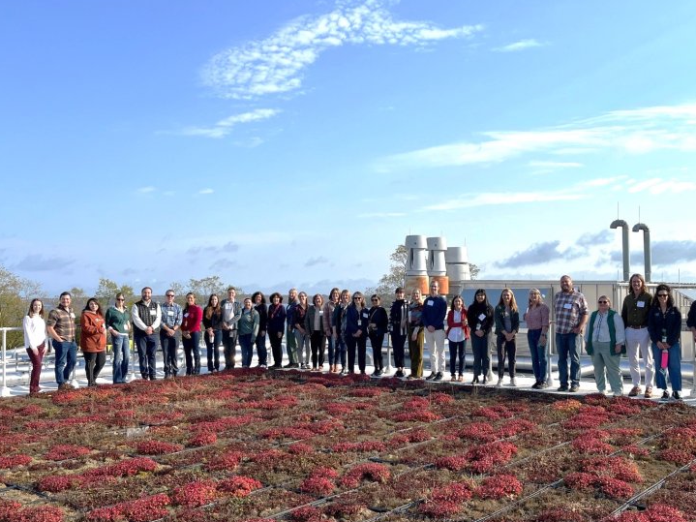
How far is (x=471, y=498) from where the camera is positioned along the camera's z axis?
6811 millimetres

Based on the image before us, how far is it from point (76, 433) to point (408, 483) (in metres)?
5.31

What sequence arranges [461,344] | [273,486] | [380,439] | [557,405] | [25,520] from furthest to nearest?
[461,344] → [557,405] → [380,439] → [273,486] → [25,520]

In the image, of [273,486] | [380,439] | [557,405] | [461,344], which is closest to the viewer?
[273,486]

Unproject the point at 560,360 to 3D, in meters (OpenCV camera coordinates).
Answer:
(3.86, 1.81, 13.13)

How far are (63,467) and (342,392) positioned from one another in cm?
603

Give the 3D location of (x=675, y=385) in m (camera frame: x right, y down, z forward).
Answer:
(5.45, 2.08, 11.99)

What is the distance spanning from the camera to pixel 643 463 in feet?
26.4

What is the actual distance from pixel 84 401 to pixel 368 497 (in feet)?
25.7

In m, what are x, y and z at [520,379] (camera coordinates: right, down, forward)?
(3.58, 2.45, 15.05)

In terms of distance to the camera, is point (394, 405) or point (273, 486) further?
point (394, 405)

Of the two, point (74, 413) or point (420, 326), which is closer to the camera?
point (74, 413)

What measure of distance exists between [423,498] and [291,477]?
5.46ft

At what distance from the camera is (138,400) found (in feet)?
42.9

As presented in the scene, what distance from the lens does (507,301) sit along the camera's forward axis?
44.4ft

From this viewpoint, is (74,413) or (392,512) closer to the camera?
(392,512)

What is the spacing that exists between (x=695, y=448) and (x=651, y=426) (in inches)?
55.4

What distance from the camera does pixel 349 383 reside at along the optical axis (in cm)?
1477

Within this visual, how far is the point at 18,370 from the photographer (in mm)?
20644

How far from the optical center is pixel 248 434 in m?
10.2

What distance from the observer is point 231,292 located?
1650 cm

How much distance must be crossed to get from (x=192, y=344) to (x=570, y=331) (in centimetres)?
840

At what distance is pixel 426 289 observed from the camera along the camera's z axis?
1033 inches
